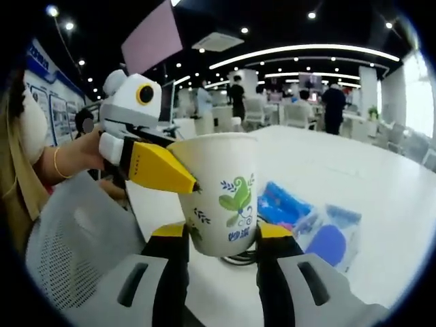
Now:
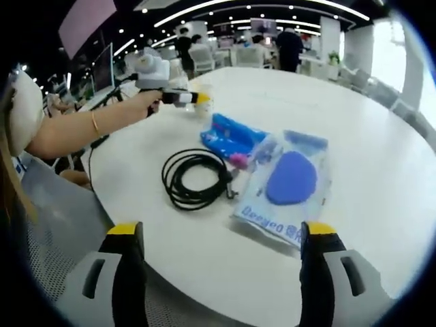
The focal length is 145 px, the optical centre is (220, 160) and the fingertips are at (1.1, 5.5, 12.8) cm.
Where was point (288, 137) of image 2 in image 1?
[329, 211]
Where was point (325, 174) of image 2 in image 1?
[354, 245]
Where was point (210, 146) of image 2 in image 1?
[261, 211]
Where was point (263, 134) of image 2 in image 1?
[308, 207]
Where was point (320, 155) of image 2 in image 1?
[352, 229]
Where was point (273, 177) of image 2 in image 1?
[310, 247]
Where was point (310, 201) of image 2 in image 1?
[336, 268]
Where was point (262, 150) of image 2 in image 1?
[305, 222]
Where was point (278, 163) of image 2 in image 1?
[317, 234]
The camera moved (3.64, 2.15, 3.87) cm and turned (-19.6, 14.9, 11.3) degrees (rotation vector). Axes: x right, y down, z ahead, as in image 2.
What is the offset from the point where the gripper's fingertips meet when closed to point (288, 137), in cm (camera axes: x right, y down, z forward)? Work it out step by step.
In image 1: (329, 211)
Lens distortion: too large to triangulate
Depth by eye ≈ 26.5 cm
Right of the camera ≈ 13.5 cm
Down from the camera ≈ -4.7 cm
Offset = (right, down, depth) - fingertips = (13.5, -4.7, 26.5) - (1.1, 5.5, 12.8) = (12.4, -10.2, 13.7) cm
Is that point where the fingertips would close? no
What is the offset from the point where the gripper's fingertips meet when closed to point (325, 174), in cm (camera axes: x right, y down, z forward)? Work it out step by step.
In image 1: (354, 245)
Lens distortion: too large to triangulate
Depth by eye ≈ 19.1 cm
Right of the camera ≈ 17.2 cm
Down from the camera ≈ 2.2 cm
Offset = (right, down, depth) - fingertips = (17.2, 2.2, 19.1) - (1.1, 5.5, 12.8) = (16.1, -3.3, 6.3) cm
Is that point where the fingertips would close? no
